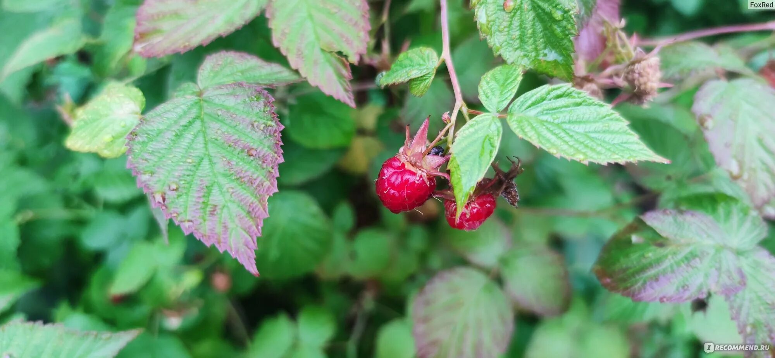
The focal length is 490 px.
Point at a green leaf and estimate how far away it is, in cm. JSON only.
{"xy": [210, 163], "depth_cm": 13.8}
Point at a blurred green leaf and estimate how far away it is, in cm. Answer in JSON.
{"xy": [293, 236], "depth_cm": 22.5}
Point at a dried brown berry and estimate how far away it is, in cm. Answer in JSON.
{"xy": [643, 76], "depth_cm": 14.9}
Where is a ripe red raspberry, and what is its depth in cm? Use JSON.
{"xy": [410, 173], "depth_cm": 13.2}
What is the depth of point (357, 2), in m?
0.15
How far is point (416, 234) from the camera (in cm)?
26.5
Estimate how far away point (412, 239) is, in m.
0.26
